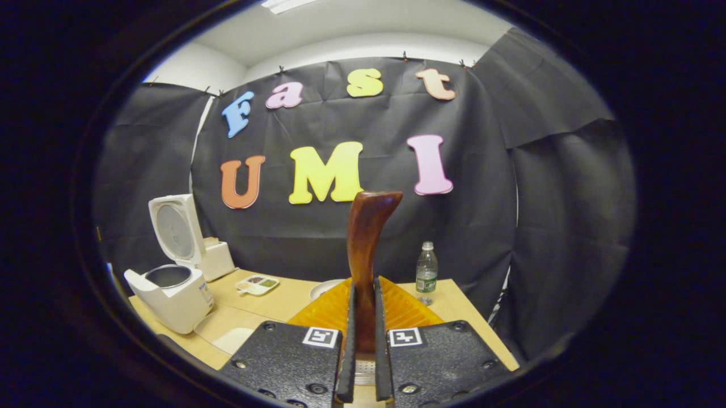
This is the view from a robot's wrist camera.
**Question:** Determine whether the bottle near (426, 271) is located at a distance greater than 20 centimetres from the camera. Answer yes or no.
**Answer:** yes

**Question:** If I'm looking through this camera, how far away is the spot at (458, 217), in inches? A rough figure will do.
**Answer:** ~28 inches

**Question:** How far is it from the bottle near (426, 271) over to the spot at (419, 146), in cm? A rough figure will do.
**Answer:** ~58 centimetres

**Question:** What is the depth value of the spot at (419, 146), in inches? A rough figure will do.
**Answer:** ~29 inches

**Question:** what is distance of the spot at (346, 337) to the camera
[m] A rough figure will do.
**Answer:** ~0.06 metres

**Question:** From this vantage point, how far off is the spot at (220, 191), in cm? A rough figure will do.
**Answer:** ~78 centimetres

